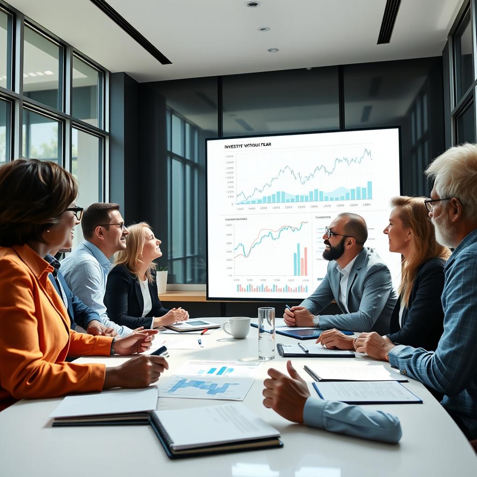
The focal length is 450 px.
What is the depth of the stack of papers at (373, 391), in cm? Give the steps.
Endpoints: (316, 392), (412, 392)
Physical span ≈ 26.3 cm
Apparent span = 412 - 316 = 96 px
Distance = focal length * physical span / apparent span = 450 * 26.3 / 96 = 123.3 cm
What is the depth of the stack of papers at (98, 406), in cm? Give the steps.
Endpoints: (51, 414), (157, 405)
Physical span ≈ 25.9 cm
Apparent span = sqrt((157 - 51)^2 + (414 - 405)^2) = 106 px
Distance = focal length * physical span / apparent span = 450 * 25.9 / 106 = 110.0 cm
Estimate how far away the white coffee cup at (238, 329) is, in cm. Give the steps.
Endpoints: (222, 327), (250, 327)
Physical span ≈ 12.5 cm
Apparent span = 250 - 222 = 28 px
Distance = focal length * physical span / apparent span = 450 * 12.5 / 28 = 200.9 cm
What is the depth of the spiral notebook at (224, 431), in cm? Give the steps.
Endpoints: (158, 441), (275, 429)
Physical span ≈ 25.1 cm
Apparent span = sqrt((275 - 158)^2 + (441 - 429)^2) = 118 px
Distance = focal length * physical span / apparent span = 450 * 25.1 / 118 = 95.7 cm
